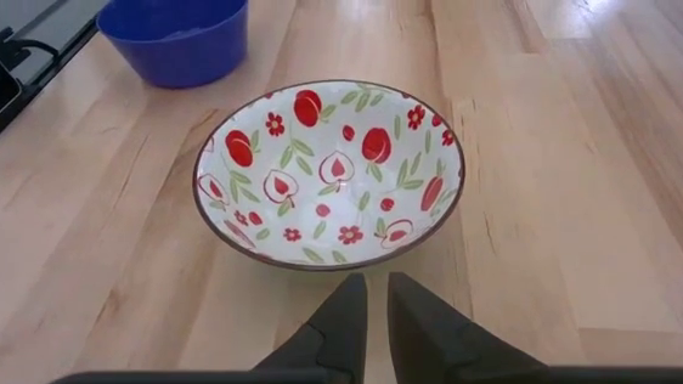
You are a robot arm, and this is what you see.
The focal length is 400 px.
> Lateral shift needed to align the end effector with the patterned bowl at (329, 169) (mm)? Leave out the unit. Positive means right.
-19
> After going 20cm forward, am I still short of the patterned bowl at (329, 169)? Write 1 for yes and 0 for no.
0
